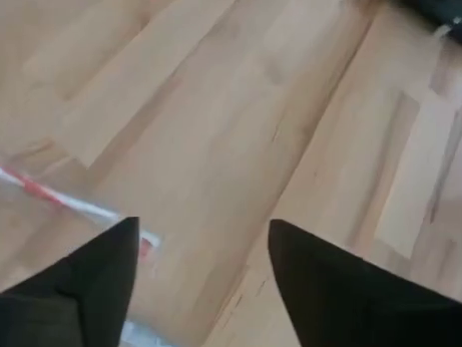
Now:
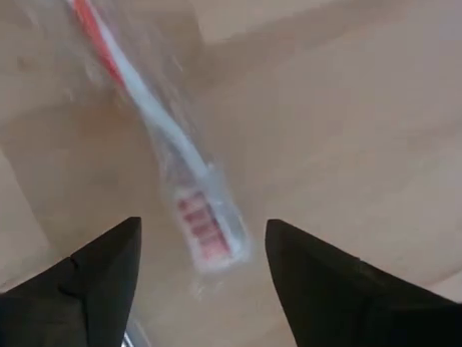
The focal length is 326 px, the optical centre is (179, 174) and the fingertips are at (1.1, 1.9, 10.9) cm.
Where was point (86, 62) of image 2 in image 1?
[42, 204]
